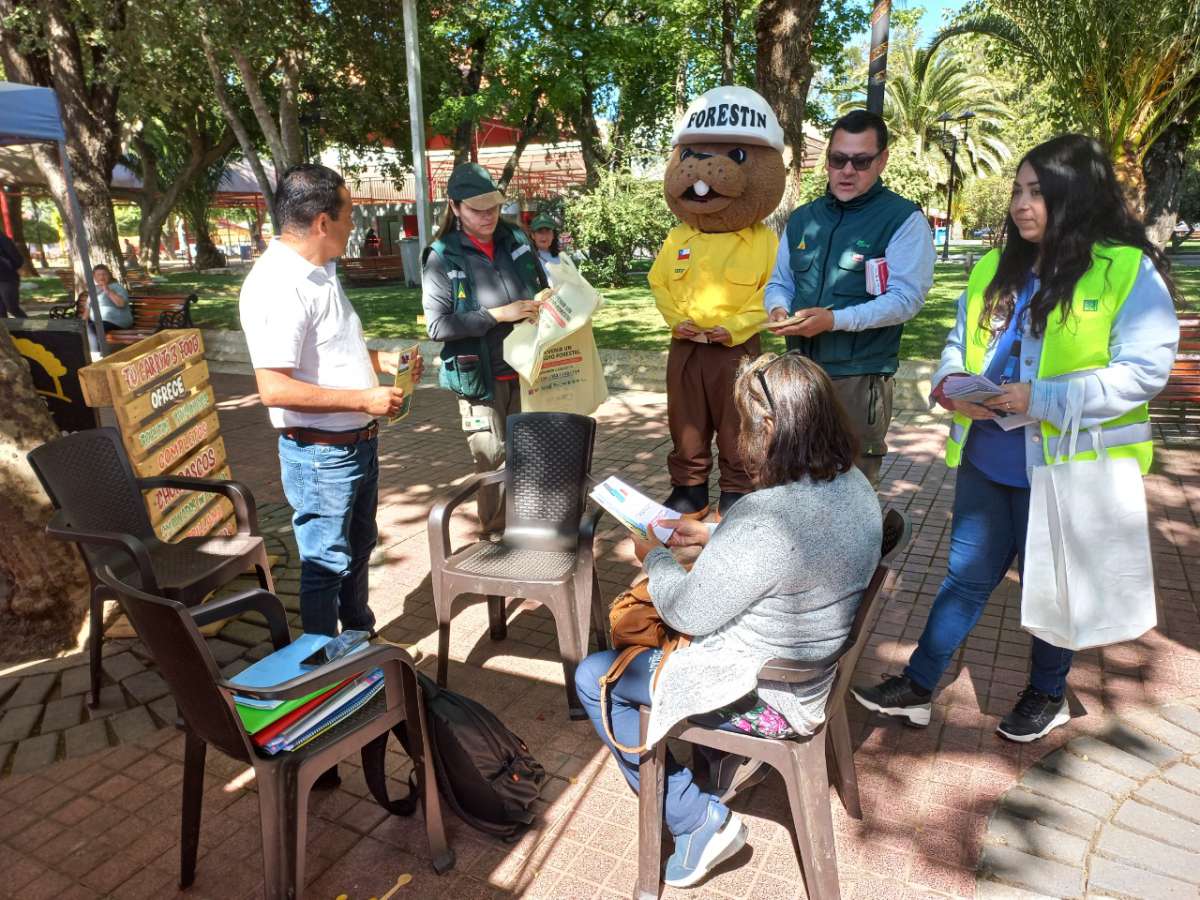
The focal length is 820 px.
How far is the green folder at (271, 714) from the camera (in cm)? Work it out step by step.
Edge pixels: (235, 703), (335, 689)
True size: about 26.0 cm
Size in the image = sqrt((335 - 235)^2 + (703 - 689)^2) = 101 px
Distance from the camera = focal length * true size / size in the image = 820 * 26.0 / 101 = 211.1 cm
